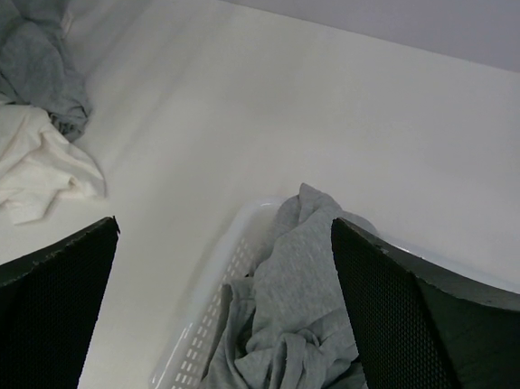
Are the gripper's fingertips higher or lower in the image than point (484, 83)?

lower

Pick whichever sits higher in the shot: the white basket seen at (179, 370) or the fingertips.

the fingertips

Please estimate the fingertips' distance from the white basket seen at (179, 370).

8 in

